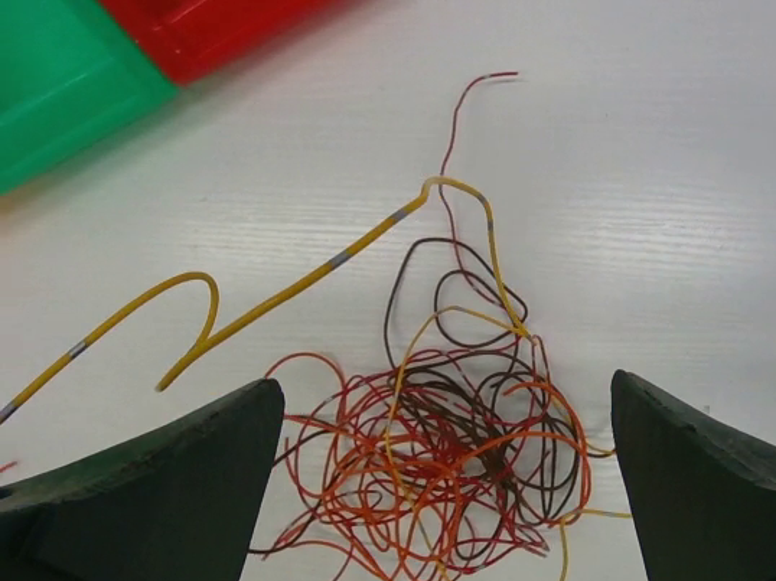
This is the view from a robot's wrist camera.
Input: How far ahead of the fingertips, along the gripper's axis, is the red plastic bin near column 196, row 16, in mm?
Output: 188 mm in the pointing direction.
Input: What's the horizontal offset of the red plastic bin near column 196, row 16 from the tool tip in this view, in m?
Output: Around 0.115 m left.
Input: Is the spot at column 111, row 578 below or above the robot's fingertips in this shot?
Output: In the shot, the spot at column 111, row 578 is below the robot's fingertips.
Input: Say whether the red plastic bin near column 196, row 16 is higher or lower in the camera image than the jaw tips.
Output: In the camera image, the red plastic bin near column 196, row 16 appears higher than the jaw tips.
